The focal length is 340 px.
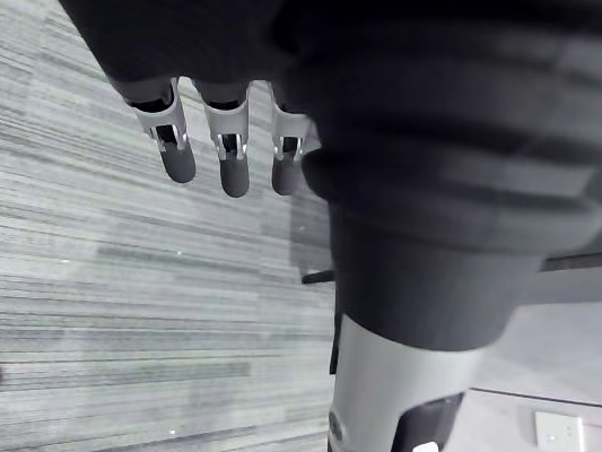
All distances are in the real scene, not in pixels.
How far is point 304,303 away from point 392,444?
0.798 meters

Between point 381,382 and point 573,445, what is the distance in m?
0.987

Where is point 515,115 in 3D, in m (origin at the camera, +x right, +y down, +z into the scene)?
(0.028, -0.014, 0.045)

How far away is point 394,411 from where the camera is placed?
61 millimetres

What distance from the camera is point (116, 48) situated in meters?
0.076

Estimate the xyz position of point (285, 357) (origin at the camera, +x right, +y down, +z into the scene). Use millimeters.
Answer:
(-37, 306, 783)

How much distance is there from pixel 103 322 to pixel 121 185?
24.3 centimetres

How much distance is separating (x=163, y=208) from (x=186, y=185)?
0.237ft

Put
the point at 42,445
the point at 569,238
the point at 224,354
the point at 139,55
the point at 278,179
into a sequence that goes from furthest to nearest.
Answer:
the point at 224,354 → the point at 42,445 → the point at 278,179 → the point at 139,55 → the point at 569,238

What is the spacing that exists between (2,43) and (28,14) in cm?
7.5

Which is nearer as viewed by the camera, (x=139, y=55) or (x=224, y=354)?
(x=139, y=55)

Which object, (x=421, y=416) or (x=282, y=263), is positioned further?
(x=282, y=263)

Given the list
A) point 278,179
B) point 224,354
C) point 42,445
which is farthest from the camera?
point 224,354

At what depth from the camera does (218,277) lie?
0.717m

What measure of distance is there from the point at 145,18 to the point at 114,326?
62.8cm

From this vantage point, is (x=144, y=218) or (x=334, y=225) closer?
(x=334, y=225)

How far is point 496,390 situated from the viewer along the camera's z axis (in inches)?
33.87

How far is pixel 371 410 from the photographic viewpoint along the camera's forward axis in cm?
6.4

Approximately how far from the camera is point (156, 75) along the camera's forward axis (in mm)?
86

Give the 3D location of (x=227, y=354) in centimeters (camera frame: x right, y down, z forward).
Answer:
(-15.3, 26.6, 69.9)

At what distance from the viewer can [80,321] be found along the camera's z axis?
0.551 metres

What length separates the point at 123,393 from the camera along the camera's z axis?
57.0 centimetres

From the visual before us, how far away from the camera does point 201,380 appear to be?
0.657m
